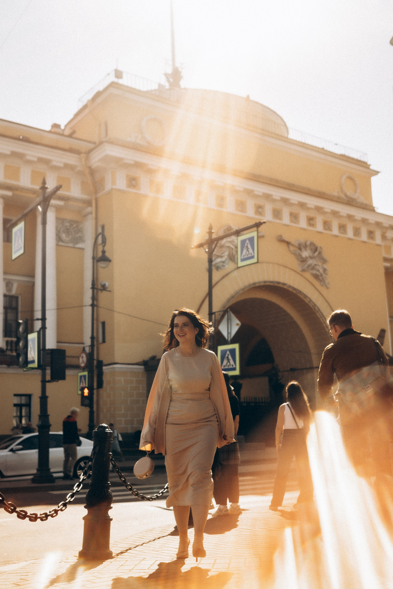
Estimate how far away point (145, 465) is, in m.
4.07
